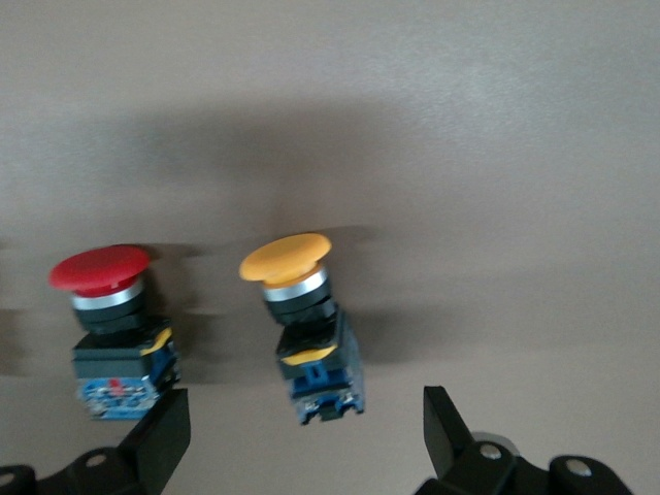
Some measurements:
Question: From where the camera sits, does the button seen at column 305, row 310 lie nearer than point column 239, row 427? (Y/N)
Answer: Y.

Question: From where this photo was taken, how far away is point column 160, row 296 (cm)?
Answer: 20.3 centimetres.

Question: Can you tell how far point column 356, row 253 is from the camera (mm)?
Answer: 193 millimetres.

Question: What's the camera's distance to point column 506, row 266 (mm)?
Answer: 192 millimetres.

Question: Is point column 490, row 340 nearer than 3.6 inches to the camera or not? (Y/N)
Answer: N.

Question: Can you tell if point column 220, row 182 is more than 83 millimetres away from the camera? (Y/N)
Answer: Y.

